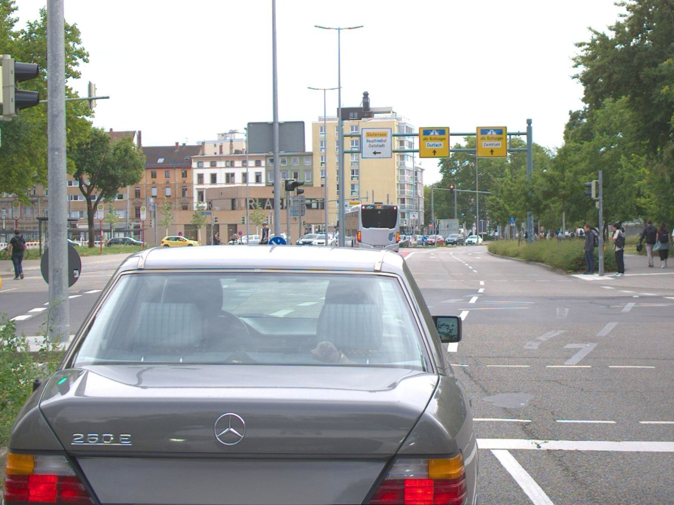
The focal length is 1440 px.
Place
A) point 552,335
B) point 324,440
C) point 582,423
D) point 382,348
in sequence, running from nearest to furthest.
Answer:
1. point 324,440
2. point 382,348
3. point 582,423
4. point 552,335

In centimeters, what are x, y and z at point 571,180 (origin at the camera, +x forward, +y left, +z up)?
(6092, -992, 302)

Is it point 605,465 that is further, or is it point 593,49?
point 593,49

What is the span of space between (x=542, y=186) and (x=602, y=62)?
8.56 meters

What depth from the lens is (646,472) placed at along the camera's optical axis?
370 inches

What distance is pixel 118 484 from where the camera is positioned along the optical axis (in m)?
4.50

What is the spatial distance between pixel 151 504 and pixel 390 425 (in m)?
0.78

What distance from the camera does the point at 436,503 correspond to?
4.48m

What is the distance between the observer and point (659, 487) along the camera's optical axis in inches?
344

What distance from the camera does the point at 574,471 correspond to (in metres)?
9.24

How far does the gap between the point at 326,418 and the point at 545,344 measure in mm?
14955

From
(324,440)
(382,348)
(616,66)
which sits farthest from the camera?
(616,66)

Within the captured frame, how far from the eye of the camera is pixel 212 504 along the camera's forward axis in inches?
173

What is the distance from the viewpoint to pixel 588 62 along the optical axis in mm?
70782

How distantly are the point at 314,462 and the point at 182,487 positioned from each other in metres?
0.43

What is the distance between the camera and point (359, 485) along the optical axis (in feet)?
14.7

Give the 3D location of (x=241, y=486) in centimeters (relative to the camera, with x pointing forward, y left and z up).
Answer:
(446, 29, -72)

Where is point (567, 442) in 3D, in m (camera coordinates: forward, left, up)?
(10.62, -1.69, -1.39)

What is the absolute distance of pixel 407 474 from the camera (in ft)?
14.6

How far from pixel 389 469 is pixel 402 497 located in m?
0.10

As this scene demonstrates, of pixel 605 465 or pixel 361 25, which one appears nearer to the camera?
pixel 605 465

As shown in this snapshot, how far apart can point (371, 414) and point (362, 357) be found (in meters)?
0.90

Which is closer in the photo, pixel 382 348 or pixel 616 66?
pixel 382 348
